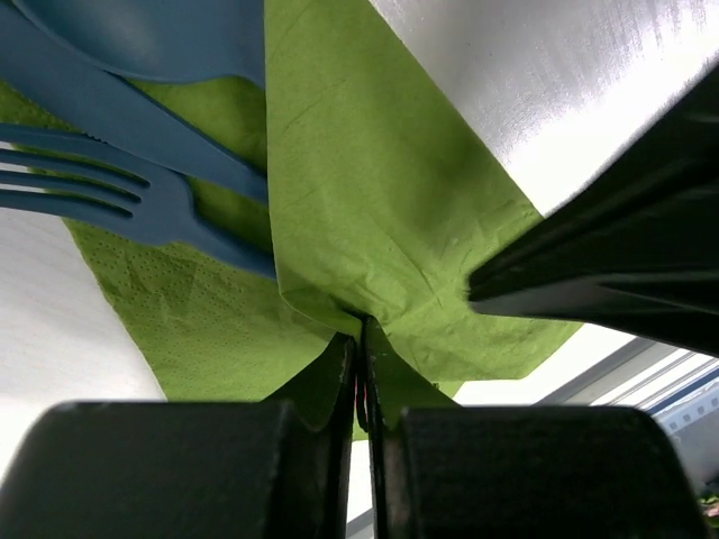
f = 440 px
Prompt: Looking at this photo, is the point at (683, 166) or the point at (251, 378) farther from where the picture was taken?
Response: point at (251, 378)

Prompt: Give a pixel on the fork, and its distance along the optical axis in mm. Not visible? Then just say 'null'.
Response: (96, 191), 96mm

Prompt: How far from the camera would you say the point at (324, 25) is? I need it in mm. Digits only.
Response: 87

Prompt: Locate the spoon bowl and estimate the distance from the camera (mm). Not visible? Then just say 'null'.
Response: (157, 34), 80mm

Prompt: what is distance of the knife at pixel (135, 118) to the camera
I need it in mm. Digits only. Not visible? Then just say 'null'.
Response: 89

